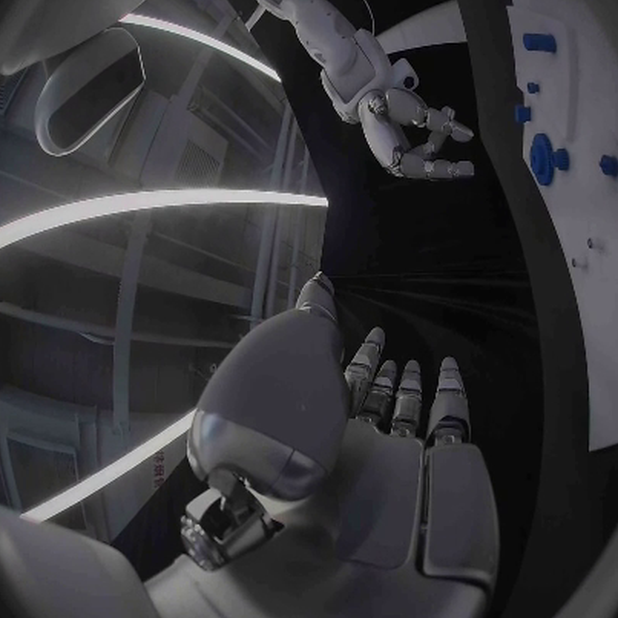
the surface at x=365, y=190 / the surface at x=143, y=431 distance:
8.7 feet
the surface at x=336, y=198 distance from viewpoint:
5.3 feet
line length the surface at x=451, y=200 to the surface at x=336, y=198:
2.9 feet
